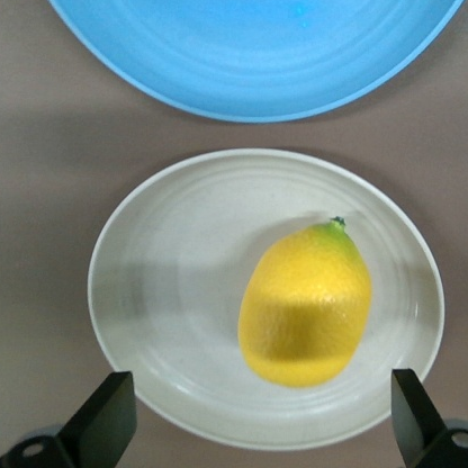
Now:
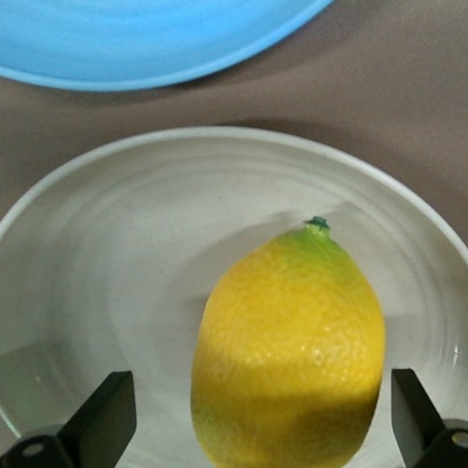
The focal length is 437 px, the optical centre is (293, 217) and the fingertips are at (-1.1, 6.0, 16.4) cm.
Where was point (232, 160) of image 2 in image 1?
[286, 172]
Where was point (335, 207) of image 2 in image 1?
[349, 213]
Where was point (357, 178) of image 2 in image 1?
[367, 196]
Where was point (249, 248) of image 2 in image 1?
[289, 230]
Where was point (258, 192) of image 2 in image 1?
[299, 195]
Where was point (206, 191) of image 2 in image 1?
[264, 190]
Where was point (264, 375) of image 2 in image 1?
[298, 306]
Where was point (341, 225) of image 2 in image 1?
[350, 225]
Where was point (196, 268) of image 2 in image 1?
[246, 240]
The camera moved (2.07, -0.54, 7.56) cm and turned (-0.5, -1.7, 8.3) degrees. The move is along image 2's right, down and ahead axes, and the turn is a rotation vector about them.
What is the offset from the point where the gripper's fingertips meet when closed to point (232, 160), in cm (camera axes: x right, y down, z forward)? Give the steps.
Same point in image 1: (286, 172)
Lens distortion: small
Corrected for the turn = (286, 172) rotated by (0.5, 1.7, -8.3) degrees = (292, 169)
Disparity in x = 292 - 232 = 60 px
Pixels from centre = 292 - 293 = -1 px
Depth = (focal length * move right - pixels from centre * move ahead) / disparity = (437 * 2.07 - (-1) * 7.56) / 60 = (904.59 - (-7.56)) / 60 = 912.15 / 60 = 15.2 cm
Right of the camera = (x - centre x) * depth / focal length = (232 - 293) * 15.2 / 437 = -2.1 cm
Down from the camera = (y - centre y) * depth / focal length = (160 - 217) * 15.2 / 437 = -2.0 cm
From the fingertips = (right, down, depth) - fingertips = (-2.1, -2.0, 15.2) - (-1.1, 6.0, 16.4) = (-1.0, -8.0, -1.2) cm
Between the fingers? no
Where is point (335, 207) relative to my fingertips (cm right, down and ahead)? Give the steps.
Same point in image 1: (349, 213)
Lens distortion: small
Corrected for the turn = (349, 213) rotated by (0.5, 1.7, -8.3) degrees = (361, 200)
Disparity in x = 361 - 335 = 26 px
Pixels from centre = 361 - 293 = 68 px
Depth = (focal length * move right - pixels from centre * move ahead) / disparity = (437 * 2.07 - 68 * 7.56) / 26 = (904.59 - 514.08) / 26 = 390.51 / 26 = 15.0 cm
Right of the camera = (x - centre x) * depth / focal length = (335 - 293) * 15.0 / 437 = 1.4 cm
Down from the camera = (y - centre y) * depth / focal length = (207 - 217) * 15.0 / 437 = -0.3 cm
From the fingertips = (right, down, depth) - fingertips = (1.4, -0.3, 15.0) - (-1.1, 6.0, 16.4) = (2.5, -6.3, -1.4) cm
Between the fingers? no
